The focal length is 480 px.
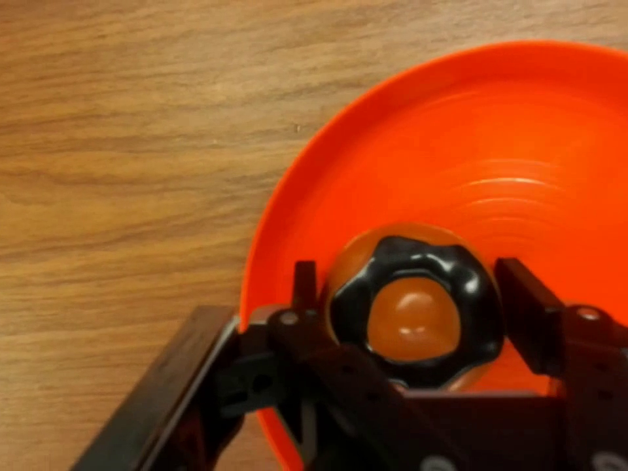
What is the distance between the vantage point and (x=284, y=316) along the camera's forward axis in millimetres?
122

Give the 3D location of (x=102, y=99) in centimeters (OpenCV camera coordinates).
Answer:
(-8.5, -5.5, 19.7)

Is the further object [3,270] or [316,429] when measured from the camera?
[3,270]

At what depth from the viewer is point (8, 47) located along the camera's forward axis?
0.20 m

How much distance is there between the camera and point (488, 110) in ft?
0.56

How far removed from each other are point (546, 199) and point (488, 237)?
0.02m

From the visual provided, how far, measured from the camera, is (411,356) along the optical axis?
14.8 cm

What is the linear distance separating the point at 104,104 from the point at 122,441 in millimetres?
154

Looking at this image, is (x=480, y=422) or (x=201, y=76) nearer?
(x=480, y=422)

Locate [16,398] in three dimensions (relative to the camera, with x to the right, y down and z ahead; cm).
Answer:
(-12.8, 7.0, 21.1)

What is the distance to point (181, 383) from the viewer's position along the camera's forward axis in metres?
0.10

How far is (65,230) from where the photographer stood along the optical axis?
0.20 meters

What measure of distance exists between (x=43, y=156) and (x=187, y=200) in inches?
2.54

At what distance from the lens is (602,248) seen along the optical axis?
0.556ft

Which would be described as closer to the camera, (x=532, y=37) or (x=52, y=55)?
(x=532, y=37)

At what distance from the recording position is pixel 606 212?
0.553 ft

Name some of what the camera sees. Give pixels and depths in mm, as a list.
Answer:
- orange dish (593, 197): 169 mm
- tabletop (70, 197): 202 mm
